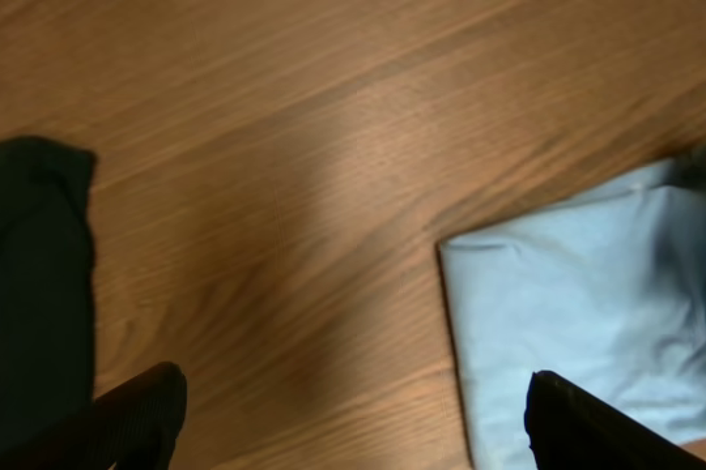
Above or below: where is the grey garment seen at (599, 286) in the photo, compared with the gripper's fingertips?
above
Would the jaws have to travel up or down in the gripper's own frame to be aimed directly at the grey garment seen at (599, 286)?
down
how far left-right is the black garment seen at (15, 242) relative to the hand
left by 22cm
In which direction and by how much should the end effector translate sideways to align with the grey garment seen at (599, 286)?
right by 18cm
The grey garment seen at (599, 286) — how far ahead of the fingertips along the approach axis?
19cm
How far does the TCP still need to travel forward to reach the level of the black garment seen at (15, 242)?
17cm
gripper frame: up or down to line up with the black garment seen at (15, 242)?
down
